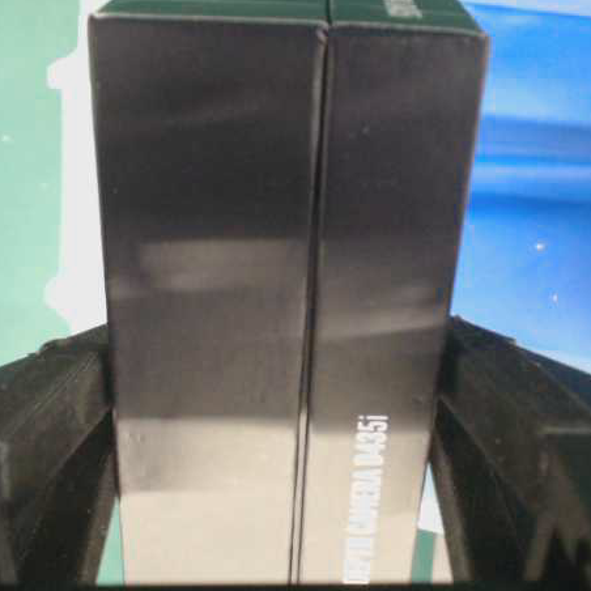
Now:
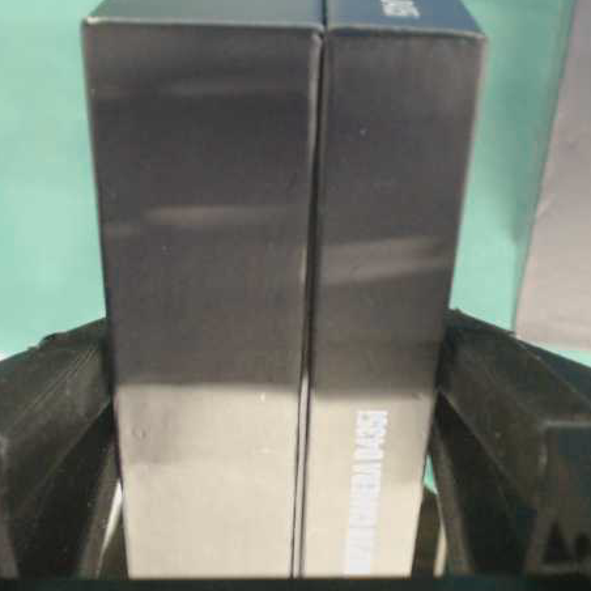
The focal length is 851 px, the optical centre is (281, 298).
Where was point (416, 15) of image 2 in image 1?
moved
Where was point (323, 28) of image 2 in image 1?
moved
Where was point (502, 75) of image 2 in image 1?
hidden
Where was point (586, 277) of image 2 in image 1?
out of view
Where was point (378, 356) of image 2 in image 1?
moved
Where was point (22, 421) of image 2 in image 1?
on the gripper
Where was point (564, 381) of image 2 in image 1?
on the gripper
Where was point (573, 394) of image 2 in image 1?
on the gripper
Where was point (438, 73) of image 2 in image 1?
moved
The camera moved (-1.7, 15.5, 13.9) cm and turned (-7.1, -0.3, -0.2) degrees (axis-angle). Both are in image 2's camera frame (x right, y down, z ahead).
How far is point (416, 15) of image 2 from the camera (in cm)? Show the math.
Same point in image 1: it moved, so can't triangulate
Depth ≈ 11.5 cm
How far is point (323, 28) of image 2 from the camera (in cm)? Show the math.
Same point in image 1: it moved, so can't triangulate
Depth ≈ 11.0 cm
